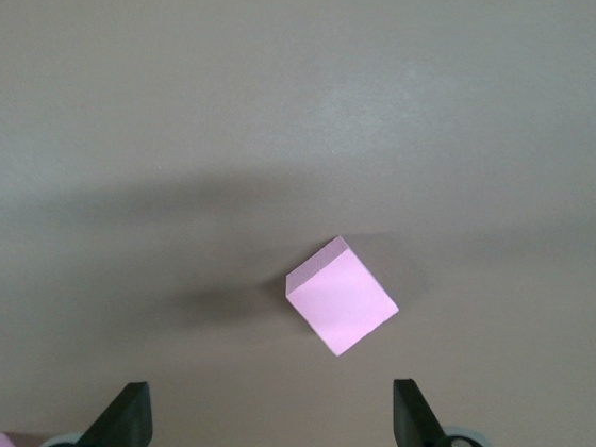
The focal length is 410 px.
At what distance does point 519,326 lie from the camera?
0.369m

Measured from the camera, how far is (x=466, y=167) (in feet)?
1.127

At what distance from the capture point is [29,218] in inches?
13.60

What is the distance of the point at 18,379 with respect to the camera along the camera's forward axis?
1.217 ft

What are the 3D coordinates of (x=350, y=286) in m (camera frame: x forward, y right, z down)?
(0.299, 0.038, 0.046)

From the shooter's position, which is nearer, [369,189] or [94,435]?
[94,435]

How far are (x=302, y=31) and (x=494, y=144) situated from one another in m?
0.180

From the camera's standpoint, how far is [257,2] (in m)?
0.318

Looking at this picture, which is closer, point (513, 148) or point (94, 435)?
point (94, 435)

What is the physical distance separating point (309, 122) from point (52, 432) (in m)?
0.371

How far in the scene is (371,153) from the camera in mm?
341

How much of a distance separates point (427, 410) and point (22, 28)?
379 millimetres

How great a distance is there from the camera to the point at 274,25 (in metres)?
0.321

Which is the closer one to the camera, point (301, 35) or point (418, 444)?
point (418, 444)

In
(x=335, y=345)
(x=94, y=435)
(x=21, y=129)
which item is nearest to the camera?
(x=94, y=435)

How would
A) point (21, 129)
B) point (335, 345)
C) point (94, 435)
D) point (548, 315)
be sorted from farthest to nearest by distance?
point (548, 315), point (21, 129), point (335, 345), point (94, 435)

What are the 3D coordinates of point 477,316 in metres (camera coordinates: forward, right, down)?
(0.367, 0.162, 0.084)

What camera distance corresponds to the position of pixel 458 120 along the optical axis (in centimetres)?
33.6

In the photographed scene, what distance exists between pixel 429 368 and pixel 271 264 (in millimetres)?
176

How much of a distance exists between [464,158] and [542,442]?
29.2cm

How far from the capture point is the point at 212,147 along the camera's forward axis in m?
0.338

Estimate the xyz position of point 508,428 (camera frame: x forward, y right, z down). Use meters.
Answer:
(0.389, 0.204, 0.199)

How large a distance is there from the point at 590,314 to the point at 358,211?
23.6cm
